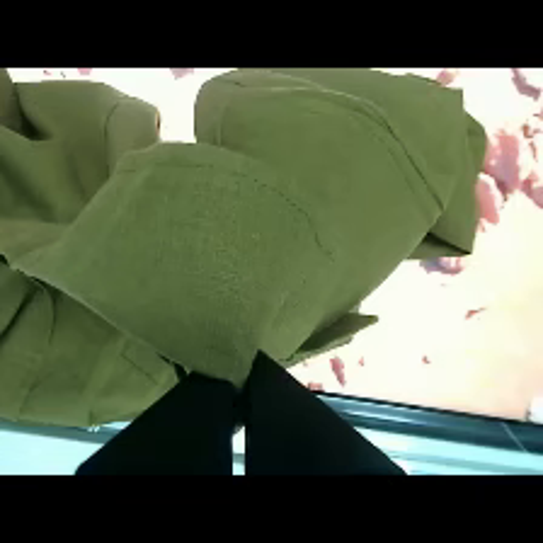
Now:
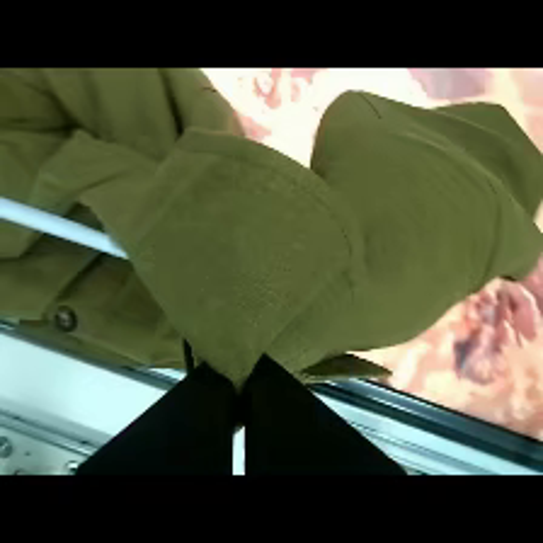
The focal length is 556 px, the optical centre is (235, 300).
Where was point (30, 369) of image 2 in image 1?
out of view
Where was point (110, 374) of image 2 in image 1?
[52, 440]
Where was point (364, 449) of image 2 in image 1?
on the gripper
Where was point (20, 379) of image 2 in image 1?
out of view
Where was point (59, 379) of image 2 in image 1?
out of view
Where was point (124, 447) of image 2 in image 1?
on the gripper
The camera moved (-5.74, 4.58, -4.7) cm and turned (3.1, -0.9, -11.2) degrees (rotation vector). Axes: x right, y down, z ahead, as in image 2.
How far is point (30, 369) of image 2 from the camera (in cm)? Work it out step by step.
Same point in image 1: out of view, so can't triangulate
Depth ≈ 54.4 cm
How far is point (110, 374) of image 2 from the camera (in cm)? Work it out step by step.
Same point in image 1: (52, 440)
Lens distortion: small
Without the rotation = (52, 440) rotated by (-3.1, 0.9, 11.2) degrees = (32, 433)
Parallax in x = 32 - 110 = -78 px
Pixels from centre = 32 - 235 = -203 px
Depth = (focal length × move right - pixels from centre × move ahead) / parallax = (556 × (-5.74) - (-203) × (-4.7)) / (-78) = (-3191.44 - 954.1) / (-78) = -4145.54 / (-78) = 53.1 cm
